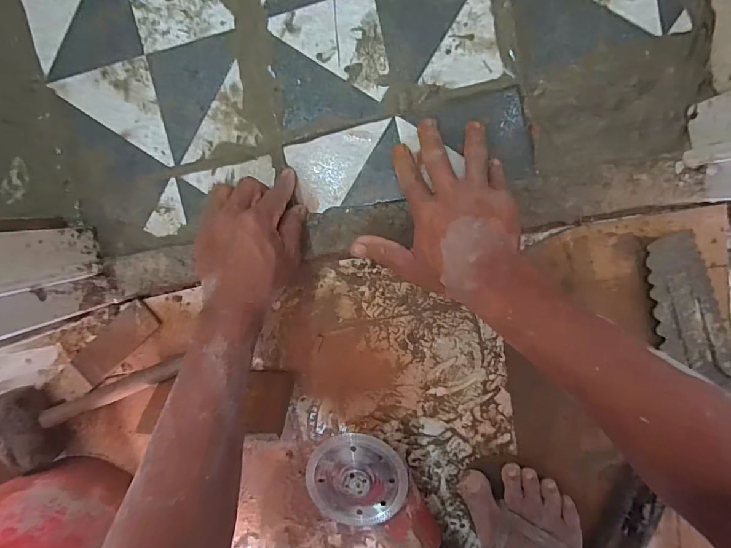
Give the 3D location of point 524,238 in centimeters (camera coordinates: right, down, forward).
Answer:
(16.7, -3.8, 45.5)

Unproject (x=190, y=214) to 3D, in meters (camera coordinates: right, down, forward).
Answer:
(-0.194, -0.066, 0.483)

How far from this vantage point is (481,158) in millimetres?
388

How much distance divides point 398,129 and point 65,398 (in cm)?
50.9

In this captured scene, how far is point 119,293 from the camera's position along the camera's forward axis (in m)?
0.486

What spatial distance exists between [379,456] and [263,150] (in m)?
0.337

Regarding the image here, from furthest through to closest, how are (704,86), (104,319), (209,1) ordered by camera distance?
(104,319)
(209,1)
(704,86)

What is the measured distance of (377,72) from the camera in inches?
17.25

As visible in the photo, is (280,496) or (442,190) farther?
(280,496)

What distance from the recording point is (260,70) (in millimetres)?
452

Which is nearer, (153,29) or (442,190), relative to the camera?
(442,190)

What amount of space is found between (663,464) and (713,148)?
273mm

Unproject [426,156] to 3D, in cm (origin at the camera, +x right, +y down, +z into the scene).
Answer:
(5.8, -11.1, 41.0)

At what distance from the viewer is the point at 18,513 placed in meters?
0.426

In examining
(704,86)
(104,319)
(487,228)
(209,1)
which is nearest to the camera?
(487,228)

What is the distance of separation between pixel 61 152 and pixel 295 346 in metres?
0.343

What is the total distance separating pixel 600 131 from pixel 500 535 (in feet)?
1.400

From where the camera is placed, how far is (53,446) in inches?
20.40

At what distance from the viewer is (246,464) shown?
0.533 m

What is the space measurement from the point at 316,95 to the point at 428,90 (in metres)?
0.115

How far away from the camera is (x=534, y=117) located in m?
0.430

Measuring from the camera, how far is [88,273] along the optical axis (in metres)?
0.459

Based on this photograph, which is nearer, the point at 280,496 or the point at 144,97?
the point at 144,97
